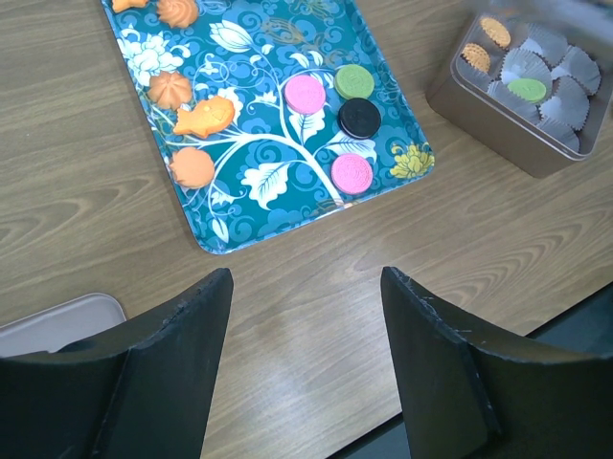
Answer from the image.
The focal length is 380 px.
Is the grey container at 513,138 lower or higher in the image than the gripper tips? higher
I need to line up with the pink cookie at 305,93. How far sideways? 0.002 m left
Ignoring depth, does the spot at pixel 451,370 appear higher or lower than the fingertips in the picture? lower
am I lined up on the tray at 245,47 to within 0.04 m nope
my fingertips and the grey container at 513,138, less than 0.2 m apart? nope
